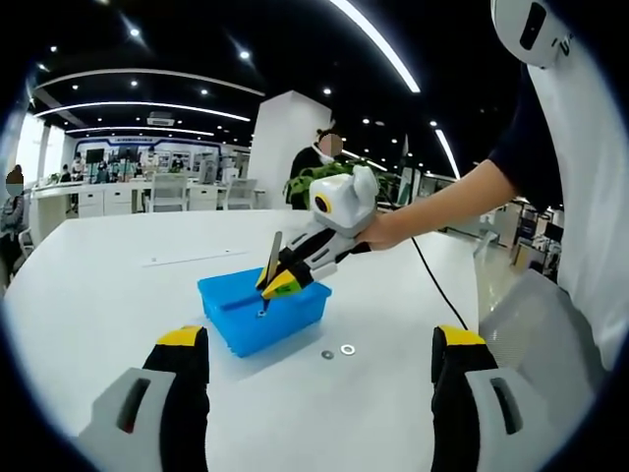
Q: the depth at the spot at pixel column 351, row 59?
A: Estimated at 2.14 m.
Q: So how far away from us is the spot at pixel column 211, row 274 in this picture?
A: Roughly 0.38 m from the viewpoint.
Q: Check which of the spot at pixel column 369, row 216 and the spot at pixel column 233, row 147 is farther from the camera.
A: The more distant is the spot at pixel column 233, row 147.
